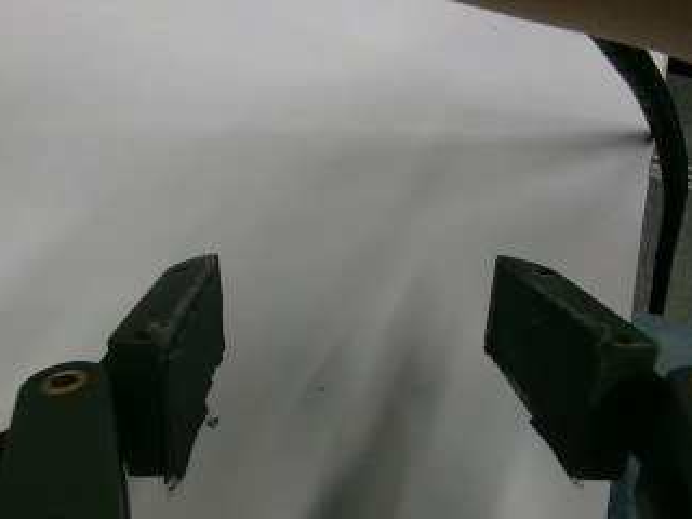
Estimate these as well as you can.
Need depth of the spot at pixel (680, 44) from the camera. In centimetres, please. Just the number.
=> 15.0
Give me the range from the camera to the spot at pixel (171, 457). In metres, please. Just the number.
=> 0.070
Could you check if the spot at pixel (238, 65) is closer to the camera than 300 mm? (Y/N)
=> Y
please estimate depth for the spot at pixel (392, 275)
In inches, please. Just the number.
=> 6.8
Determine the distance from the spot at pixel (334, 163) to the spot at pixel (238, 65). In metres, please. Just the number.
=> 0.086
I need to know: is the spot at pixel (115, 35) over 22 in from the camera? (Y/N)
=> N
